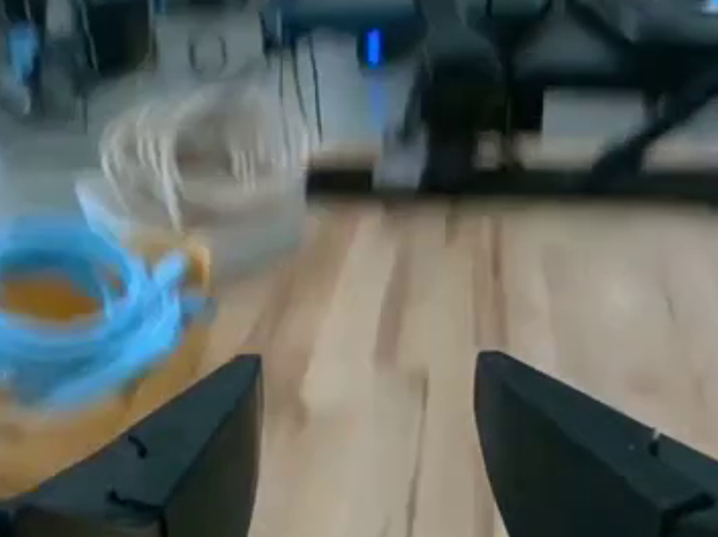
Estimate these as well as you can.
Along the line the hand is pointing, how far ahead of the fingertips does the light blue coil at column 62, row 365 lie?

Around 0.271 m to go.

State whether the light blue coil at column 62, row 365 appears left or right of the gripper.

For the light blue coil at column 62, row 365, it's left.

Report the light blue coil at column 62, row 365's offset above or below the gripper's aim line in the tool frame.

Shift 0.147 m down.

